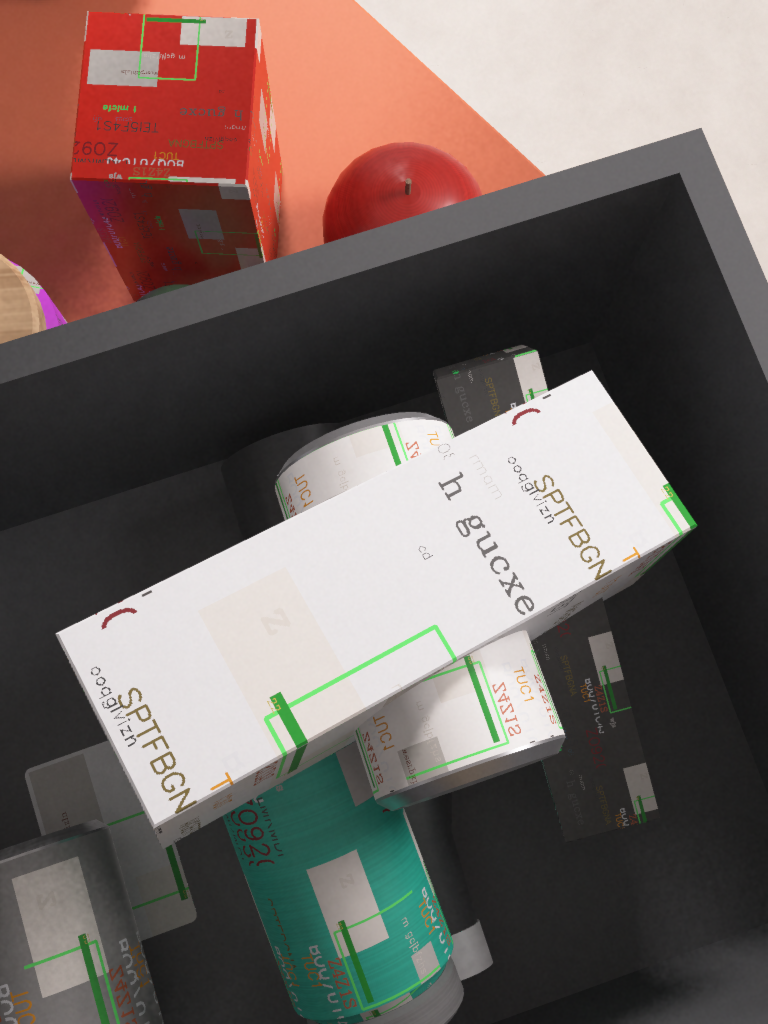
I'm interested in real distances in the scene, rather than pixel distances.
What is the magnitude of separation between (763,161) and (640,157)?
3.089 ft

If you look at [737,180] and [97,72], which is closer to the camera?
[97,72]

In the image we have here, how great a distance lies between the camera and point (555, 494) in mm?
384

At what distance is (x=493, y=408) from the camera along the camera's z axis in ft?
1.366

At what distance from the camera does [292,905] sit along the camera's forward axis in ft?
1.347

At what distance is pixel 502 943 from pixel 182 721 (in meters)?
0.234

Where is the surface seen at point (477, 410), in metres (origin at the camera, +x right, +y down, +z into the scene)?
(0.033, -0.036, 0.417)

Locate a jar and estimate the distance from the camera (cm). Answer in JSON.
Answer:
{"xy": [346, 899], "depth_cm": 40.8}

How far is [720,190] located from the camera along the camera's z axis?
0.398 meters

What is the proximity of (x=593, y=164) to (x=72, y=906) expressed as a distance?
13.17 inches

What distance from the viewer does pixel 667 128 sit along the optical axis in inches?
49.47

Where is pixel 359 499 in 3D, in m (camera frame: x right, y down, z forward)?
(-0.008, -0.004, 0.374)

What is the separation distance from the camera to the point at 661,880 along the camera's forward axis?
0.512m

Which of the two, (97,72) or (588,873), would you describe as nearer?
(97,72)

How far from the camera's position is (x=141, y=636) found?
349 mm

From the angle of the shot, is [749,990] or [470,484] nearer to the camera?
[470,484]

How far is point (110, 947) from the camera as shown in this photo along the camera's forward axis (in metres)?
0.454

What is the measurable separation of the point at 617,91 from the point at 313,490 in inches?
40.29
